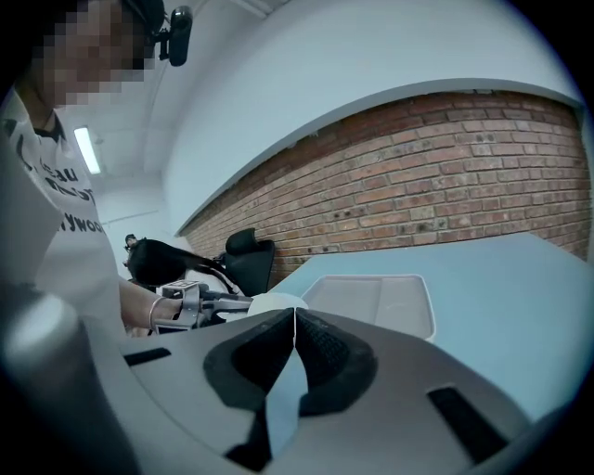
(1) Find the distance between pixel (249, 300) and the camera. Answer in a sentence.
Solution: I'd say 25.8cm.
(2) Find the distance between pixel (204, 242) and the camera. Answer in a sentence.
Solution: Its depth is about 191.0cm.
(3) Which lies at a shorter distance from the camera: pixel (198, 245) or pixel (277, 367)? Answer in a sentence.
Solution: It looks like pixel (277, 367) is nearer.
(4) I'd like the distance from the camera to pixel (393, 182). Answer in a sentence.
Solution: The depth is 54.4cm.
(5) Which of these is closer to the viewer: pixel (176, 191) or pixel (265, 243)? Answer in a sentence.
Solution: Pixel (265, 243) sits closer.
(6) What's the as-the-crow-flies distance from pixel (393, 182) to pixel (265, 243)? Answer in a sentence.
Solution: My estimate is 85.2cm.
